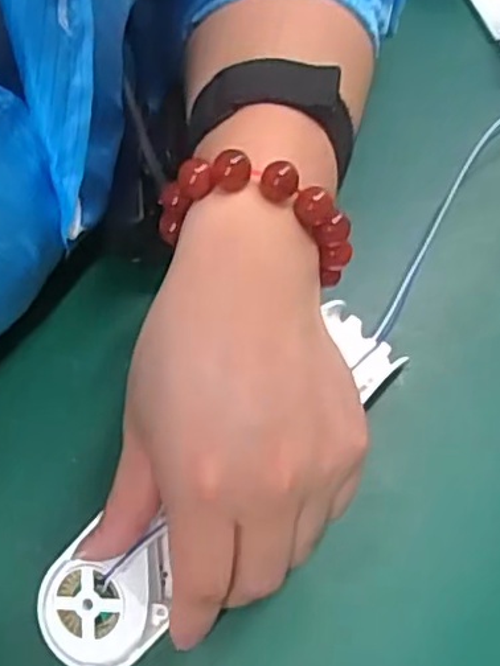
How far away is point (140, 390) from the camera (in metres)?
0.26

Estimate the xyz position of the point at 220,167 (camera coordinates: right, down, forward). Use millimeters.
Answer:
(-12, -58, 277)

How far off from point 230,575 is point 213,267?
0.11 metres

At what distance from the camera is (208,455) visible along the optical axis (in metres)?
0.24

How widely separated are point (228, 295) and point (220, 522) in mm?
79

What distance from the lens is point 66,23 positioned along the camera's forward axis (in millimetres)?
243

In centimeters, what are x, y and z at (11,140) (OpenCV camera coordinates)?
(-8.9, -7.0, 28.0)

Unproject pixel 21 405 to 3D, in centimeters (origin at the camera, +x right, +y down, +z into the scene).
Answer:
(-11.0, 3.4, 34.9)

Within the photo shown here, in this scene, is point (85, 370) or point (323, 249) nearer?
point (323, 249)

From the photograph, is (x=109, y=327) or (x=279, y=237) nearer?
(x=279, y=237)

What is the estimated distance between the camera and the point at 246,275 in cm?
27.0

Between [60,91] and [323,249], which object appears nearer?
[60,91]

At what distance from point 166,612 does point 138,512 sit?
0.149 feet

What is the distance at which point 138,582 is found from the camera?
283mm

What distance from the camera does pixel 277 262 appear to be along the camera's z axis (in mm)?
276

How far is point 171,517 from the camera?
252 millimetres

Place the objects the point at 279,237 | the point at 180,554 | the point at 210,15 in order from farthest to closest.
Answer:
the point at 210,15 → the point at 279,237 → the point at 180,554

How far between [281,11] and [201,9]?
0.124ft

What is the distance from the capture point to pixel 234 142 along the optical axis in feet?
1.00

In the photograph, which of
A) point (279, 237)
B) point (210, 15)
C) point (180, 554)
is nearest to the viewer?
point (180, 554)

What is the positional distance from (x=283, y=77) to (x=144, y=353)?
0.12 m

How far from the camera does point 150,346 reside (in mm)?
263

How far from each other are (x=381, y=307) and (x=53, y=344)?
0.16 meters
